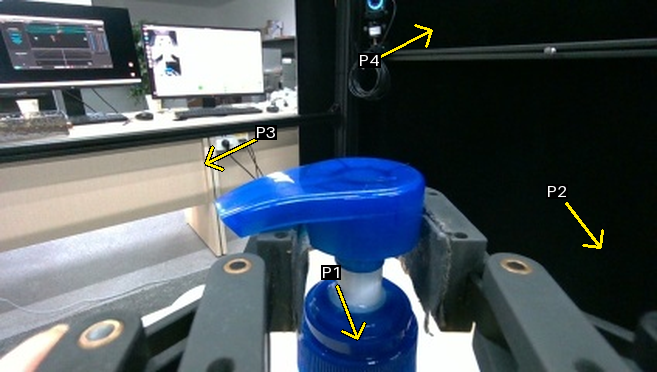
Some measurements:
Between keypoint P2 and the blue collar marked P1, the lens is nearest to the blue collar marked P1.
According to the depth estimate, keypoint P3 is 1.64 m from the camera.
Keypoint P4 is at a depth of 1.14 m.
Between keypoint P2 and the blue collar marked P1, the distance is 1.13 m.
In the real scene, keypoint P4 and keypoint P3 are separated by 1.15 m, point to point.
